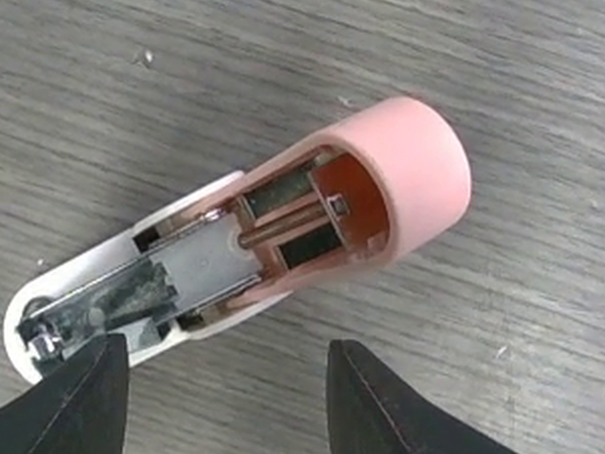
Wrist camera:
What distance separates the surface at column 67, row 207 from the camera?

about 17.8 cm

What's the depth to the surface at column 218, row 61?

about 17.6 cm

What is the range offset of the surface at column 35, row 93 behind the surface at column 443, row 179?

about 6.2 cm

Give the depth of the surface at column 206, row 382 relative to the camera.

about 18.1 cm

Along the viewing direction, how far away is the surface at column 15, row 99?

about 17.6 cm

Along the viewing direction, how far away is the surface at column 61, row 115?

about 17.7 cm

